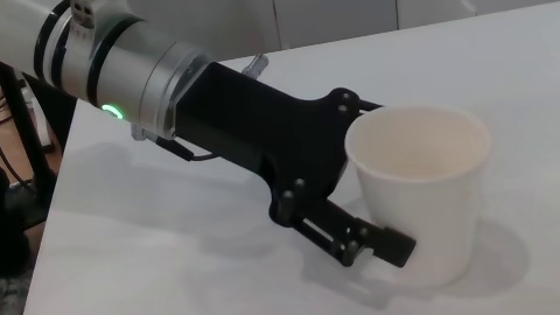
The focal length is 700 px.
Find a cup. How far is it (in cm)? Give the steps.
Position in the image: (418, 158)
Endpoints: (418, 106), (418, 286)
Apparent size = 286 - 106 = 180 px
Physical size: about 10.1 cm
Distance from the camera = focal length * physical size / apparent size = 700 * 10.1 / 180 = 39.3 cm
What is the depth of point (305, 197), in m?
0.353
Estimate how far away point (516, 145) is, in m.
0.520
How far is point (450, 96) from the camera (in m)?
0.596
